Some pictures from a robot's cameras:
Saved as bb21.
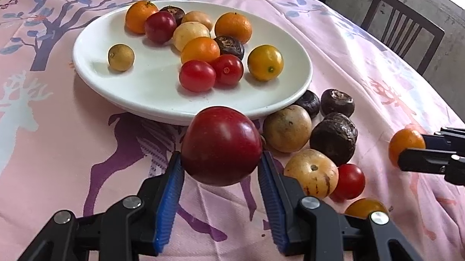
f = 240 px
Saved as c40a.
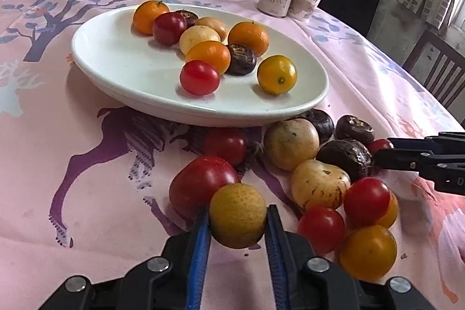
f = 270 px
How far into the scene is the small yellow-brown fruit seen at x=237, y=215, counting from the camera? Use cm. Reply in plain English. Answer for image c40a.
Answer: The depth is 10.8 cm.
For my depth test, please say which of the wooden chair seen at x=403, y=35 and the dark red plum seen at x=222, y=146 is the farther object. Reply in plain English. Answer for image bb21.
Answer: The wooden chair is more distant.
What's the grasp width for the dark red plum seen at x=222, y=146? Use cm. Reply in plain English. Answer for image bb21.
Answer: Close to 3.7 cm.
